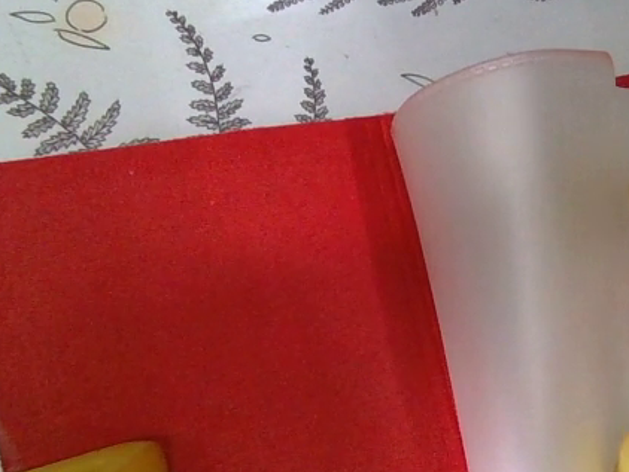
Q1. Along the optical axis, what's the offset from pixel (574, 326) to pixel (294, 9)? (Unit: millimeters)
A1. 26 mm.

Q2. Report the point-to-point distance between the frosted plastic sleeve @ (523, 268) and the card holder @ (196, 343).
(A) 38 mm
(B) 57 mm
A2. B

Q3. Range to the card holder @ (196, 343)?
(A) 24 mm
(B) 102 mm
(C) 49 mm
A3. B

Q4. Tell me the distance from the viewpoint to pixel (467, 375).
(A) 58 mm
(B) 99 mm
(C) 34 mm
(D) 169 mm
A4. B

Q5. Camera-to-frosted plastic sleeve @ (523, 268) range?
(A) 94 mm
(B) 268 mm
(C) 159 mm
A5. A

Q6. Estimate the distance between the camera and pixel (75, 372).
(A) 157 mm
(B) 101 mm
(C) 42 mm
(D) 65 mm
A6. B

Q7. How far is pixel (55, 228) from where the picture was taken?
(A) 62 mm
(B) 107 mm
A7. B

